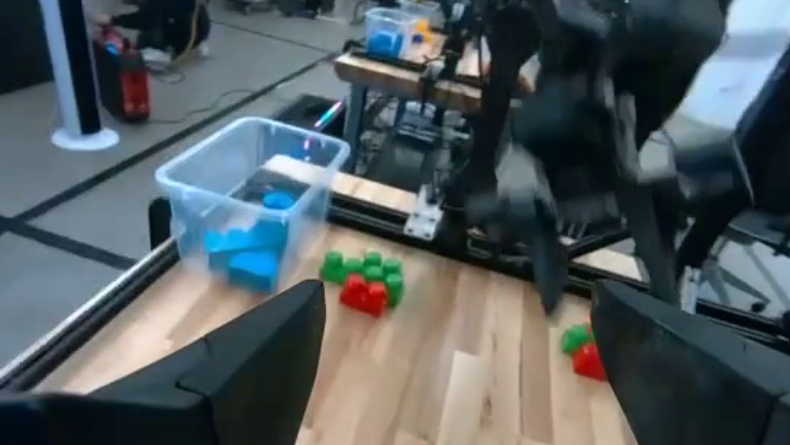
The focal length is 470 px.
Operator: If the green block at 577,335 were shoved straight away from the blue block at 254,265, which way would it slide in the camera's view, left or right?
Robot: right
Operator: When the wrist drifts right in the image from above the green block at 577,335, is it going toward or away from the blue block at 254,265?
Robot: away from
